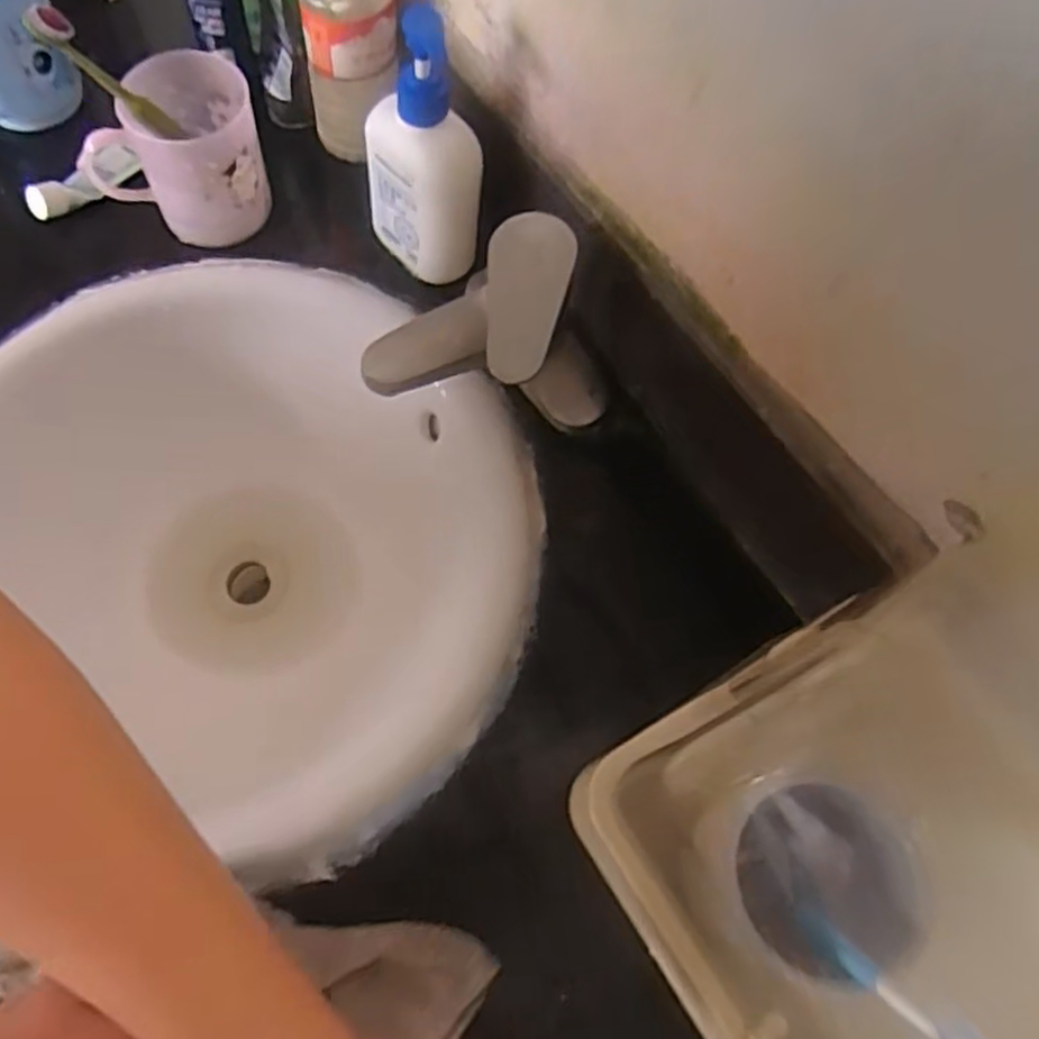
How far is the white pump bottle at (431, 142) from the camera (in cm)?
52.5
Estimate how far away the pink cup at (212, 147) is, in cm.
57.3
